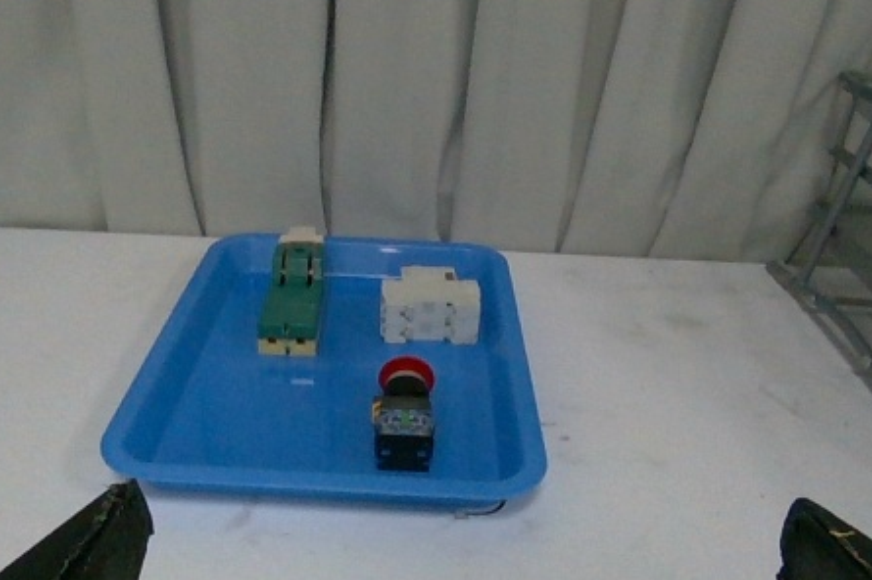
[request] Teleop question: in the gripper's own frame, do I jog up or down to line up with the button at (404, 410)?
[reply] Down.
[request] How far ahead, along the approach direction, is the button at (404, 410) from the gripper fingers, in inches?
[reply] 12.5 in.
